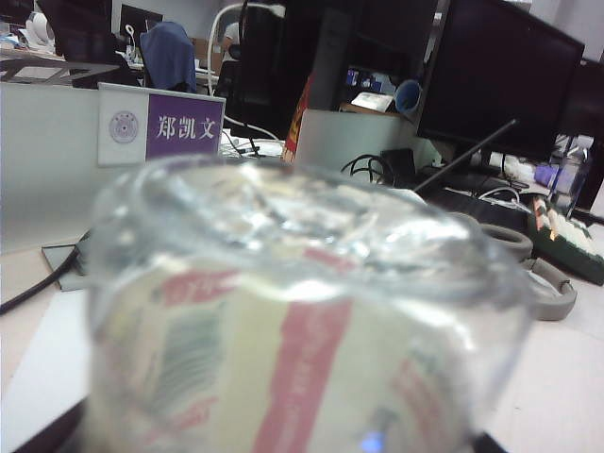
the spot at pixel (x=520, y=49) depth: 1150 millimetres.
depth to the spot at pixel (x=332, y=54): 916 millimetres.
depth reading for the spot at pixel (x=255, y=60): 886 millimetres.
the spot at pixel (x=450, y=28) distance from the spot at pixel (x=566, y=103): 563 millimetres.
which nearer the spot at pixel (x=450, y=28) or the spot at pixel (x=45, y=132): The spot at pixel (x=45, y=132).
the spot at pixel (x=136, y=146) z-depth: 499 millimetres.
the spot at pixel (x=566, y=103) camera range: 1325 millimetres.
